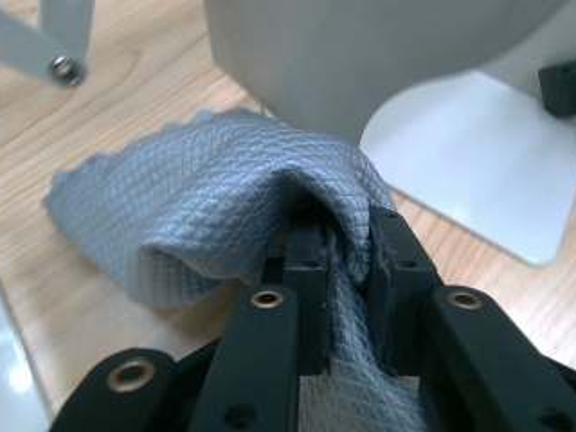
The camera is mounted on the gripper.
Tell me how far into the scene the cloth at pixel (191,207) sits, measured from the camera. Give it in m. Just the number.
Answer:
0.086
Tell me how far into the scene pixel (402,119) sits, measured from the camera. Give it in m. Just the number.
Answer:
0.176
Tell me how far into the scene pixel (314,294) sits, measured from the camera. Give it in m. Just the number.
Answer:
0.076
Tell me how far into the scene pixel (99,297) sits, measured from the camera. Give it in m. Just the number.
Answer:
0.138
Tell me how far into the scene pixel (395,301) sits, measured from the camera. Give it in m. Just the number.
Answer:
0.074
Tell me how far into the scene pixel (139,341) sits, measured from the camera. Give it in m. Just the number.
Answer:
0.132
